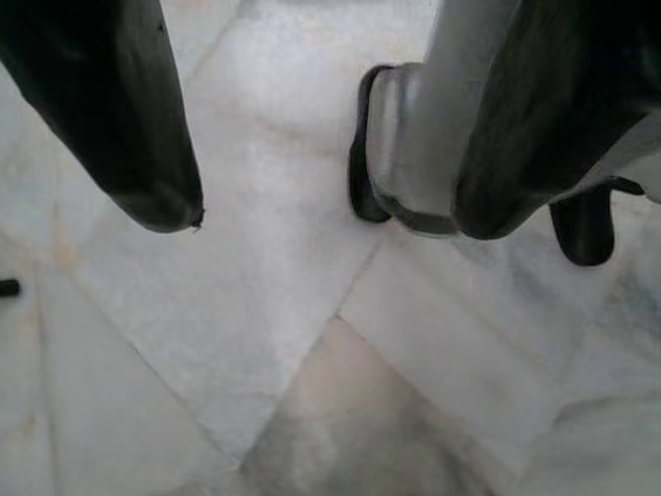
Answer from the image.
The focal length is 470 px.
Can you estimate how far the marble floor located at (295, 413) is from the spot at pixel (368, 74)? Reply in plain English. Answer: Roughly 43.7 cm in a straight line.
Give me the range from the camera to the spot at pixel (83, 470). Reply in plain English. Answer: It's about 56.7 cm away.
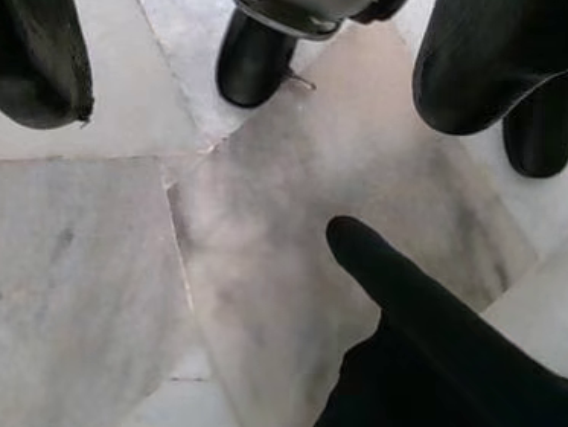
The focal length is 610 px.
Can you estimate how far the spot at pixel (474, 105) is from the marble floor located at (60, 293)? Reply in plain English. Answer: Roughly 60.6 cm in a straight line.
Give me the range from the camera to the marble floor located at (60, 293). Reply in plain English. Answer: It's about 62.9 cm away.
